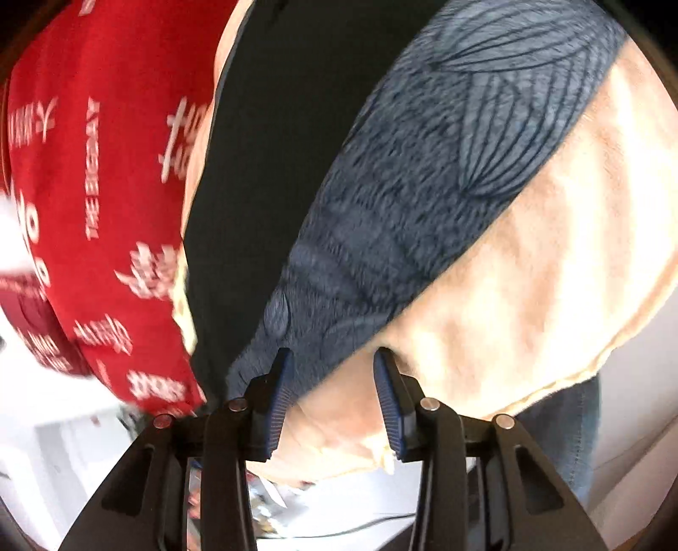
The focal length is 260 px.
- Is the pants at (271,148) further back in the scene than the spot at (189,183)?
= No
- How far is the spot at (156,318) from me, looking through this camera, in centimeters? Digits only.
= 66.4
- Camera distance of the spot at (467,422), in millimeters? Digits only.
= 69
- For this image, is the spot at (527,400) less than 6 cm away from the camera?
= No
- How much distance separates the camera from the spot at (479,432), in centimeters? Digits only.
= 6.4
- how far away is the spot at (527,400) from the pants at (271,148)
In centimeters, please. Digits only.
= 20.8
